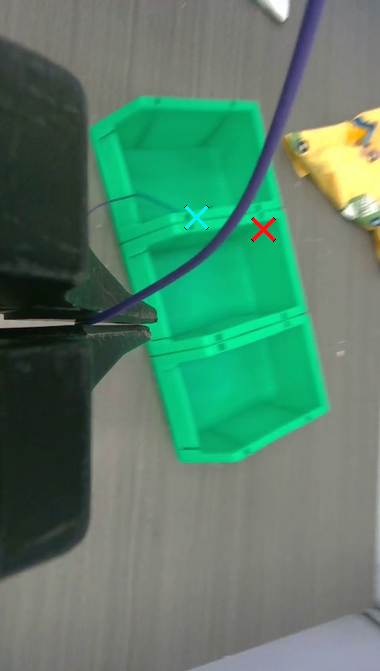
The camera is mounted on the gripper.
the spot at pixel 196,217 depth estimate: 13 inches
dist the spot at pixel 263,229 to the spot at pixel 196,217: 4 inches
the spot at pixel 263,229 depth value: 16 inches
